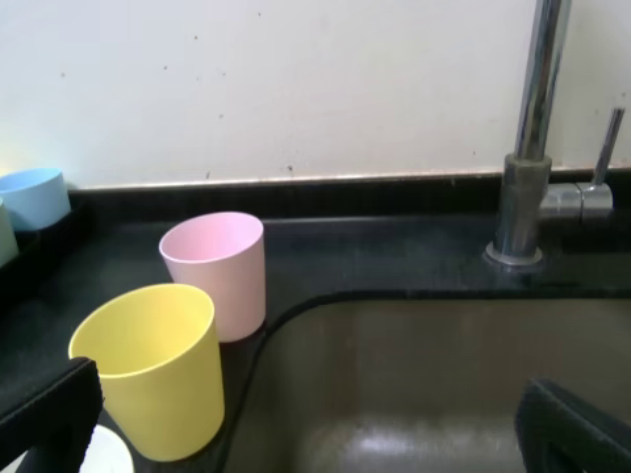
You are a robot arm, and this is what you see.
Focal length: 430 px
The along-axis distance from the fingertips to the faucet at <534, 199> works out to two hundred seventy-six millimetres.
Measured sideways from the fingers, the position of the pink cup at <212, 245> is eighty-three millimetres left.
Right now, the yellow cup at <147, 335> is two hundred one millimetres from the gripper tips.
